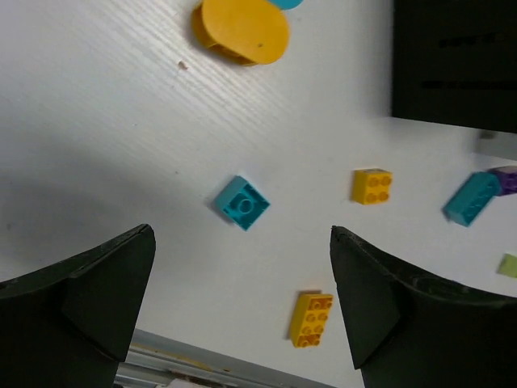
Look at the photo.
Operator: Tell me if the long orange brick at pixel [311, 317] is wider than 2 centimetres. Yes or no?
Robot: yes
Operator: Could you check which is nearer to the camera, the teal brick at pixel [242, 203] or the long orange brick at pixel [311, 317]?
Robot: the teal brick
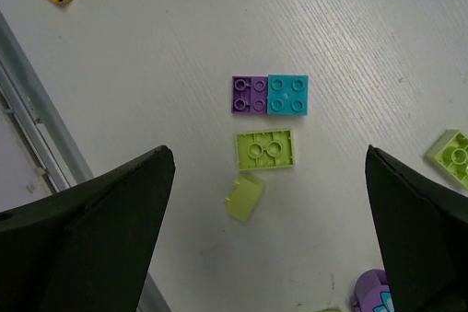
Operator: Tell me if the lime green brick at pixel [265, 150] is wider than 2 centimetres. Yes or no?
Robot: yes
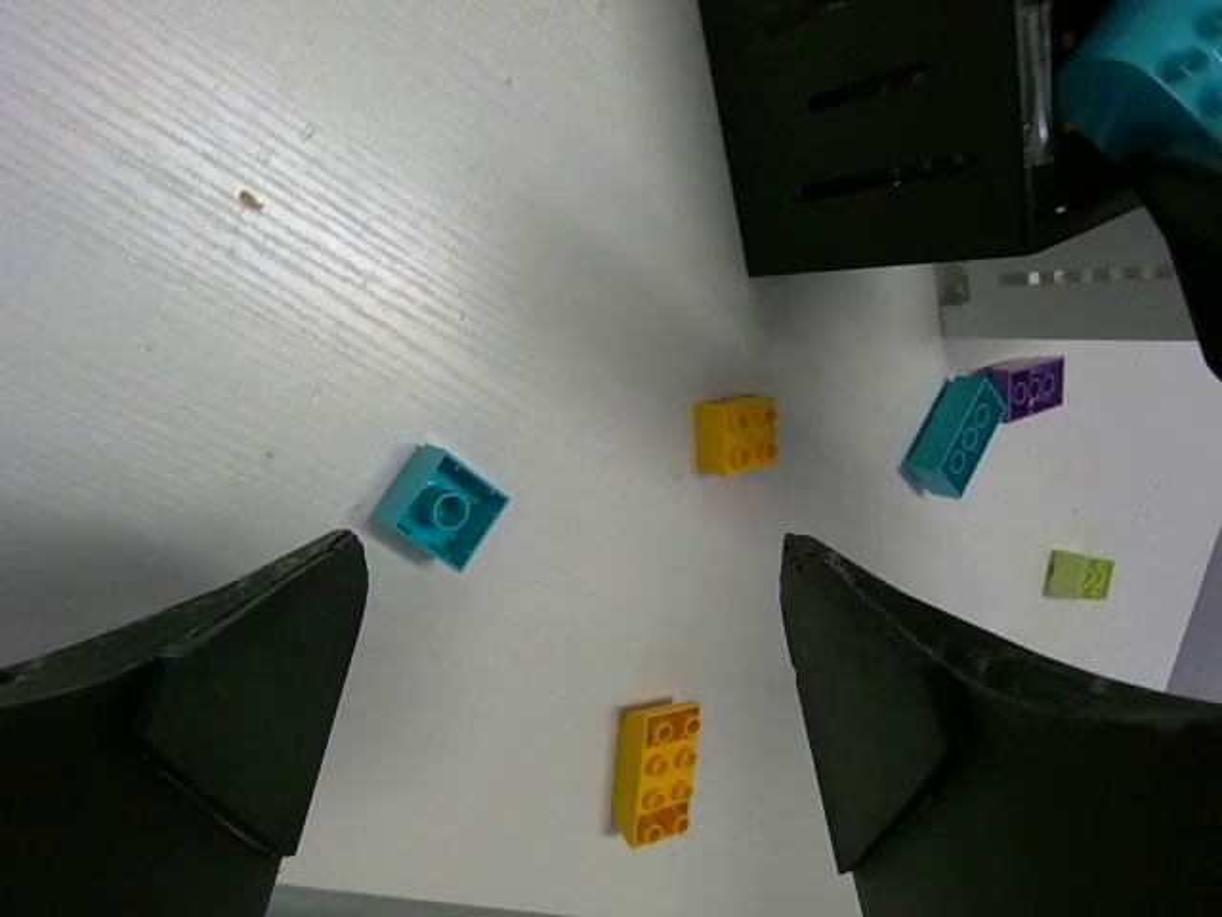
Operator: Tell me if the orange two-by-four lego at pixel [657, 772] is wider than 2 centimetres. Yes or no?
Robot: yes
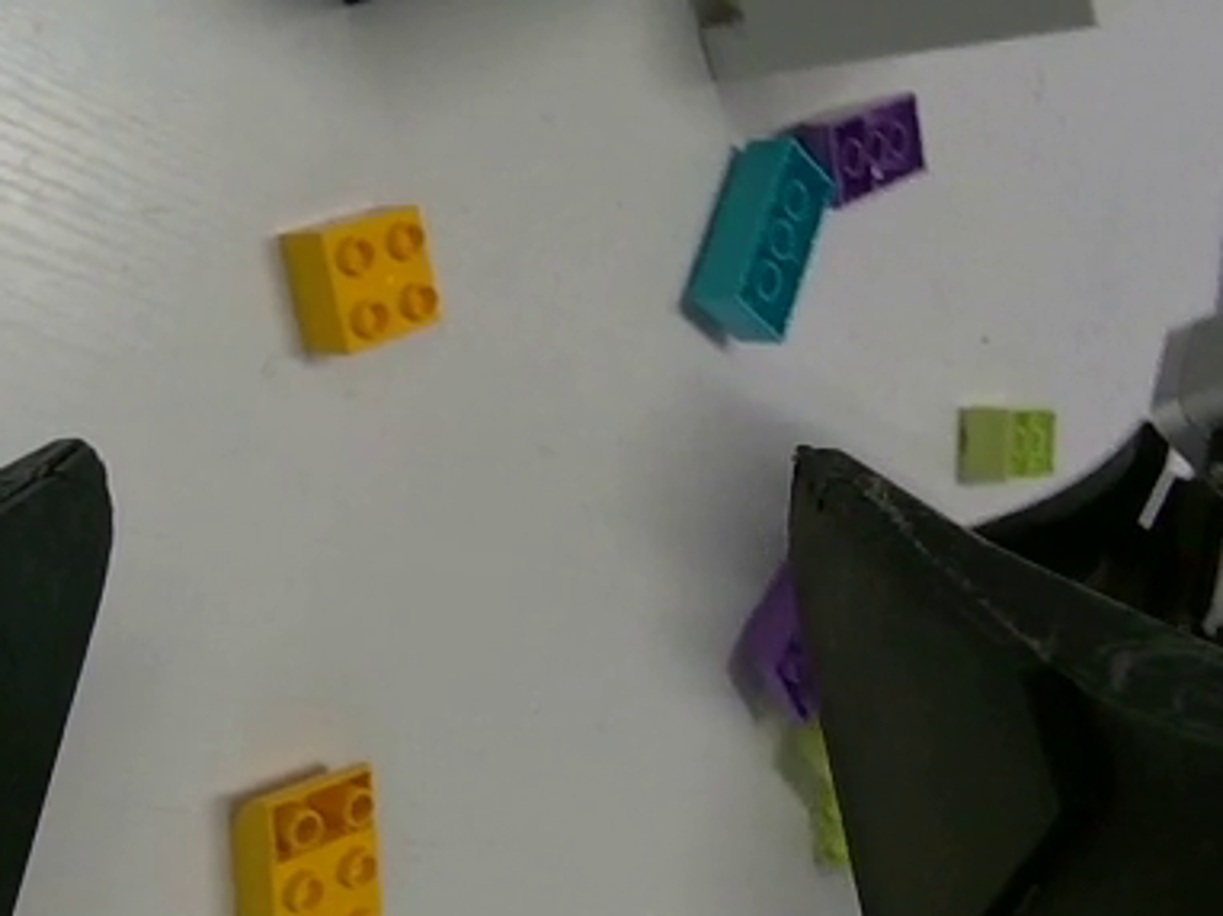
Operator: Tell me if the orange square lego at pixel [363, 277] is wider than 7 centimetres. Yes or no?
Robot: no
